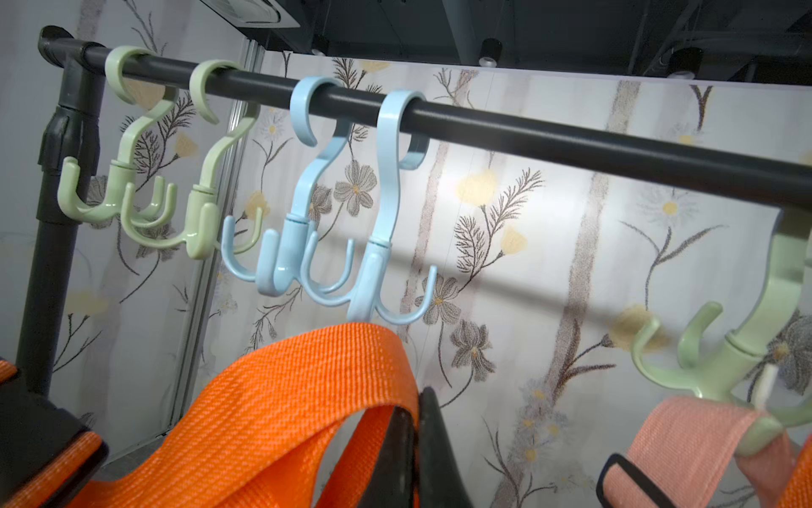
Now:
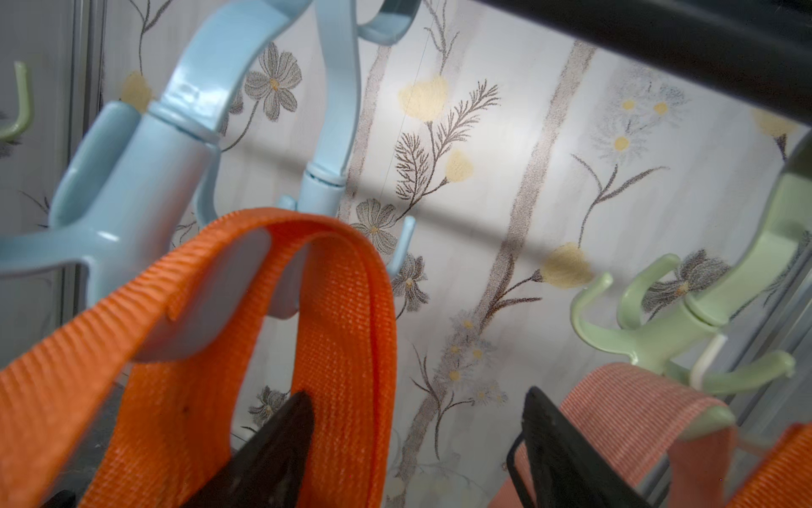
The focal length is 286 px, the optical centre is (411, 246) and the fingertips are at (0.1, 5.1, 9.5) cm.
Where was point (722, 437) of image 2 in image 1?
[778, 444]
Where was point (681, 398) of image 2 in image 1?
[735, 414]
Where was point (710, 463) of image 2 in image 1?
[775, 471]
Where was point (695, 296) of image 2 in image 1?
[732, 333]
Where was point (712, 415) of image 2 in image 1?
[763, 424]
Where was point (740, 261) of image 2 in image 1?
[759, 301]
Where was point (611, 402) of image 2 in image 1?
[677, 427]
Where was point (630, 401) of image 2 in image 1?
[693, 424]
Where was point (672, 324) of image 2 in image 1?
[722, 358]
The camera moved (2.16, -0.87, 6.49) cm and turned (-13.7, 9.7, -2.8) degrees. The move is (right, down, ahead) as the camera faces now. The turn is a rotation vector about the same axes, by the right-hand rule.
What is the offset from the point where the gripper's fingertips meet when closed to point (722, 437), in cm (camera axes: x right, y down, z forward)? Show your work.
Same point in image 1: (778, 444)
Lens distortion: small
Corrected for the turn = (778, 444) rotated by (13.7, -9.7, 2.8) degrees = (636, 346)
Disparity in y = 346 - 437 = -91 px
Pixels from centre = 346 - 246 = 100 px
Depth = (focal length * move down - pixels from centre * move ahead) / disparity = (286 * (-0.87) - 100 * 6.49) / (-91) = (-248.82 - 649) / (-91) = -897.82 / (-91) = 9.9 cm
Right of the camera ~ 10.7 cm
Down from the camera ~ 6.2 cm
From the fingertips = (right, down, depth) - fingertips = (10.7, 6.2, 9.9) - (0.1, 5.1, 9.5) = (10.6, 1.1, 0.4) cm
Would closing now pinch that exact spot? no
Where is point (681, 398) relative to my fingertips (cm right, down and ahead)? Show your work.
Same point in image 1: (735, 414)
Lens distortion: small
Corrected for the turn = (735, 414) rotated by (13.7, -9.7, 2.8) degrees = (614, 326)
Disparity in y = 326 - 398 = -72 px
Pixels from centre = 326 - 246 = 80 px
Depth = (focal length * move down - pixels from centre * move ahead) / disparity = (286 * (-0.87) - 80 * 6.49) / (-72) = (-248.82 - 519.2) / (-72) = -768.02 / (-72) = 10.7 cm
Right of the camera ~ 10.1 cm
Down from the camera ~ 5.3 cm
From the fingertips = (right, down, depth) - fingertips = (10.1, 5.3, 10.7) - (0.1, 5.1, 9.5) = (10.0, 0.2, 1.2) cm
Would closing now pinch that exact spot? no
